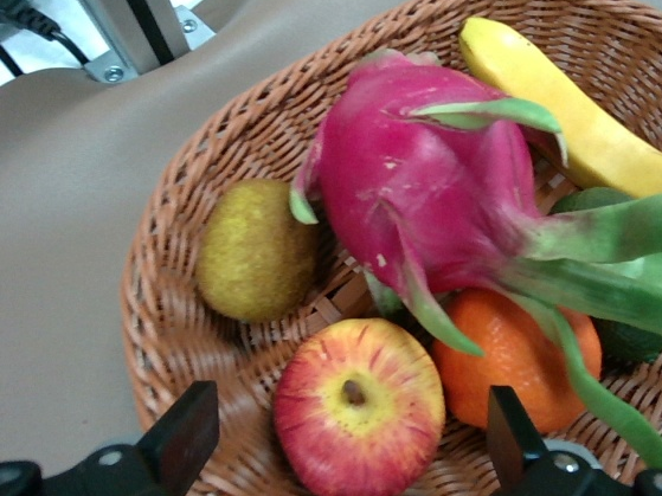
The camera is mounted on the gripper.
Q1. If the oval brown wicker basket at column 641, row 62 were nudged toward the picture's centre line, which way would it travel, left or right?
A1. left

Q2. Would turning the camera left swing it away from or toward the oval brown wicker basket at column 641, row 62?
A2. away from

